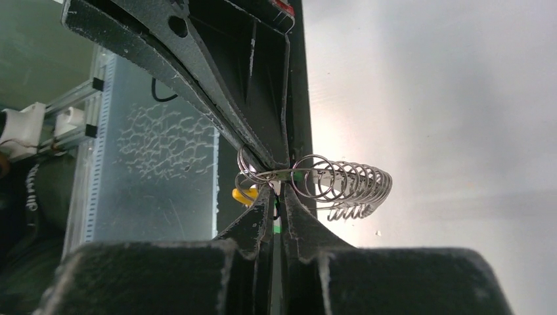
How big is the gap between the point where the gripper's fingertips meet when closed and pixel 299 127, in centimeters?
24.5

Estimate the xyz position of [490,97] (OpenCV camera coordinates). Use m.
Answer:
(0.209, -0.060, 0.279)

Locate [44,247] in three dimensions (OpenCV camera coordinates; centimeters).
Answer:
(-58.6, 22.1, 69.2)

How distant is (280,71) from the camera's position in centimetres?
15.8

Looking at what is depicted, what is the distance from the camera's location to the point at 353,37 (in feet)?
1.213

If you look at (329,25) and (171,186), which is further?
(171,186)

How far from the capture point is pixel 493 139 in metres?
0.270

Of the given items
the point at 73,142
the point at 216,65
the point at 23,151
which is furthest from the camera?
the point at 23,151

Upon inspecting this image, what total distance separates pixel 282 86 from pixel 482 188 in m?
0.231

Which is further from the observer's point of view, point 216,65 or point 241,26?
point 241,26

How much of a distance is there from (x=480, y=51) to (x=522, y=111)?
75 millimetres

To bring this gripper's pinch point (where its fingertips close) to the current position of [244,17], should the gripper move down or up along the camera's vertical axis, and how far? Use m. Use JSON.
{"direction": "up", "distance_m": 0.090}

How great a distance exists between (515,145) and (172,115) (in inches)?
19.73

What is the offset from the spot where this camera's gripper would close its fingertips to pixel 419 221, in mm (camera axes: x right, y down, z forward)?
(144, 48, 138)

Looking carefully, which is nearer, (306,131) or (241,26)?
(241,26)

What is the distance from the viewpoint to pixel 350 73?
0.362 meters

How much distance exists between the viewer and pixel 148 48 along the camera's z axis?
13.1 cm

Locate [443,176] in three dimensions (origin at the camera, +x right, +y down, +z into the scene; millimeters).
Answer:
(165, 19, 286)

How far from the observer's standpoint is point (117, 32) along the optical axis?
12.8 centimetres

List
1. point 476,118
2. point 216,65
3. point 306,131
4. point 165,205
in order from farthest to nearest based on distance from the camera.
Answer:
point 165,205
point 306,131
point 476,118
point 216,65

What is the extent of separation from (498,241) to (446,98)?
14.8cm

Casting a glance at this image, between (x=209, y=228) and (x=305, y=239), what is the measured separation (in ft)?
1.224

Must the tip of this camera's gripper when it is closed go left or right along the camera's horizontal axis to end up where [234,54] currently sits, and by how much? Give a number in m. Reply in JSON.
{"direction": "left", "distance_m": 0.022}

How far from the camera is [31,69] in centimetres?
94.1

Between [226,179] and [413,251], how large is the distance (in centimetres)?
40.4

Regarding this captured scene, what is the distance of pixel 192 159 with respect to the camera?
1.546 ft

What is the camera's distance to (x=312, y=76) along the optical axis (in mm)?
390
